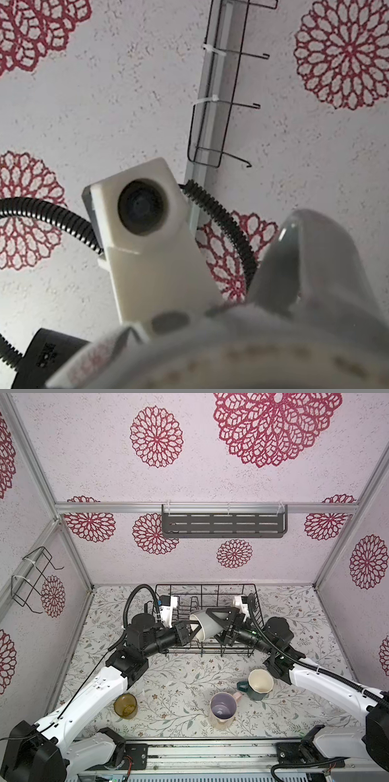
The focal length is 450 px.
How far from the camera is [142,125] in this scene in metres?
0.689

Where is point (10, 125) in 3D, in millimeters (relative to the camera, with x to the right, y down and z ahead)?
(-281, -101, 698)

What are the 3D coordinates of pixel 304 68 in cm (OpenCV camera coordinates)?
(16.7, -18.0, 67.4)

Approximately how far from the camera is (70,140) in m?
0.695

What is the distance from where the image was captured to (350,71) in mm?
672

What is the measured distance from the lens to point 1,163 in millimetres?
701

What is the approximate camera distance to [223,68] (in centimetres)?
65.5

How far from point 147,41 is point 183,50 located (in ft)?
0.183

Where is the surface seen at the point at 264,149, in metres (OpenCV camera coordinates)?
(0.107, -0.066, 0.683)

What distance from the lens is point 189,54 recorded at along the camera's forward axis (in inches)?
26.77

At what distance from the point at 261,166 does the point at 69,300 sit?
0.354 metres

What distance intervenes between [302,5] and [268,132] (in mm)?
187

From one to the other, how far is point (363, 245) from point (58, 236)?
464 mm

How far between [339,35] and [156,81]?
0.935ft

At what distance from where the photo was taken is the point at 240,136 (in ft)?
2.240

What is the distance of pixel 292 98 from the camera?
0.677 metres

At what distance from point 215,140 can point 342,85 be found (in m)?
0.208

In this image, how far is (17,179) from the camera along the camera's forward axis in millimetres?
702
